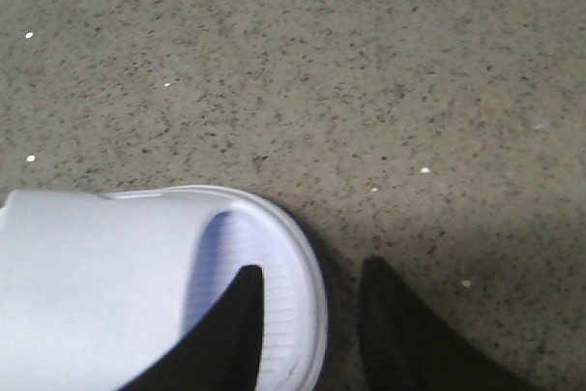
1. Align with the slipper at (110,276): left or right? Return JSON.
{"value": "left"}
2. The slipper at (110,276): how far in front of the fingers, along the direction the hand points, in inches? Return JSON.
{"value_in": 2.1}
